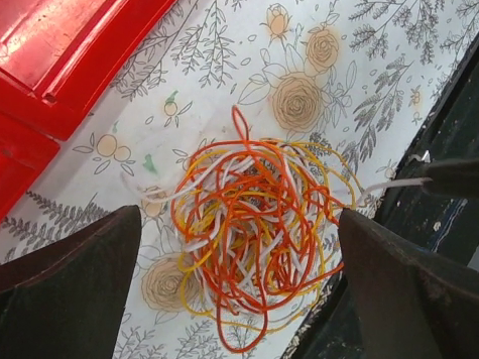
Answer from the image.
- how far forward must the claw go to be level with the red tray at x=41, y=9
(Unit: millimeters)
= 108
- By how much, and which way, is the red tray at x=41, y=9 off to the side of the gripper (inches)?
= left 4.0
